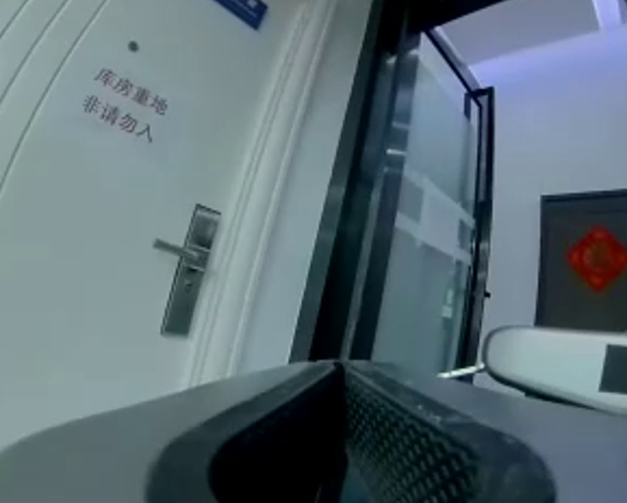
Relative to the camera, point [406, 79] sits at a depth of 43.2 inches.
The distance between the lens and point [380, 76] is 47.3 inches.
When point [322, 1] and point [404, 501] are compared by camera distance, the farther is point [322, 1].
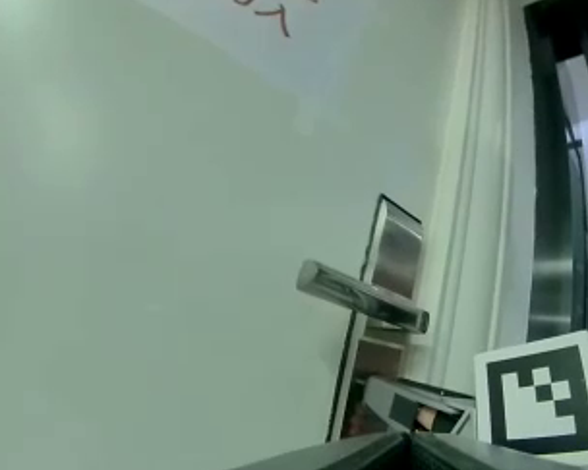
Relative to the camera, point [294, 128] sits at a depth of 10.9 inches.
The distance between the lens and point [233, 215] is 9.4 inches.
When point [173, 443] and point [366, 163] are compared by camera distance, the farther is point [366, 163].
